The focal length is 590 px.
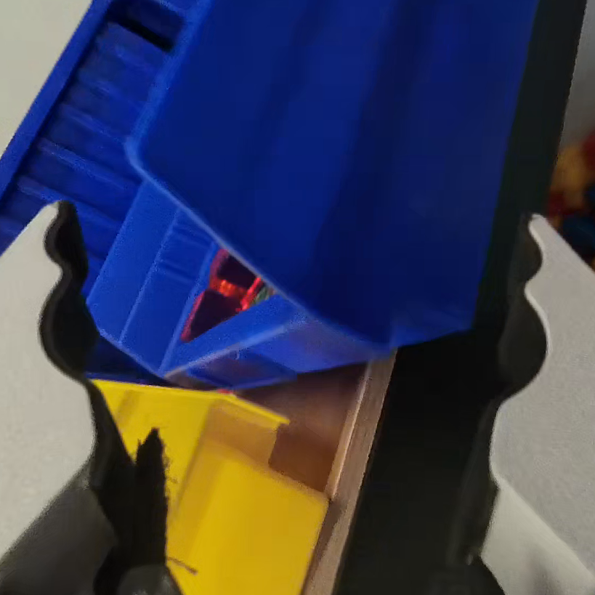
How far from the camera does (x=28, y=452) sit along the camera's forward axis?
0.242 feet

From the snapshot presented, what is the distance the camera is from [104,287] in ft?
1.17

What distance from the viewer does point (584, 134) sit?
2.131 ft

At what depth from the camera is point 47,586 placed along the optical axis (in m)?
0.07

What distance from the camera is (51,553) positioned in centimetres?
6.6

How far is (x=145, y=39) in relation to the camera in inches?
19.19

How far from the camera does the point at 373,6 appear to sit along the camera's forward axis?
164 mm

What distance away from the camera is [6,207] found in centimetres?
39.8

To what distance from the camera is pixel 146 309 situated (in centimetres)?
34.9

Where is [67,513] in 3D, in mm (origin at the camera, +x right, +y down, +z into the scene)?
(-26, 24, 68)
